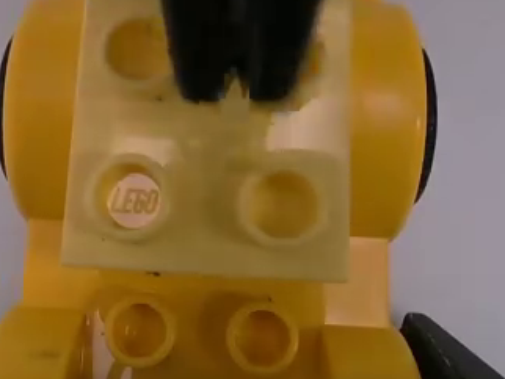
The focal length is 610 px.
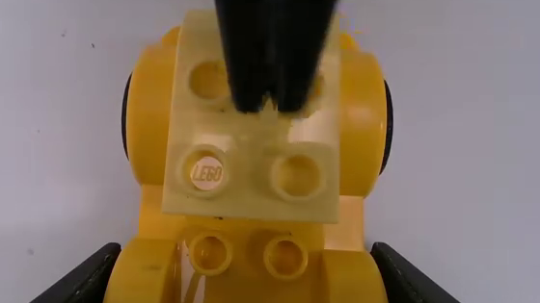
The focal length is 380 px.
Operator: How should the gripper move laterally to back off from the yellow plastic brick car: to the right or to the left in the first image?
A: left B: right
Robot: B
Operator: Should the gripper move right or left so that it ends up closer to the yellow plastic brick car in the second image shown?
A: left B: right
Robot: A
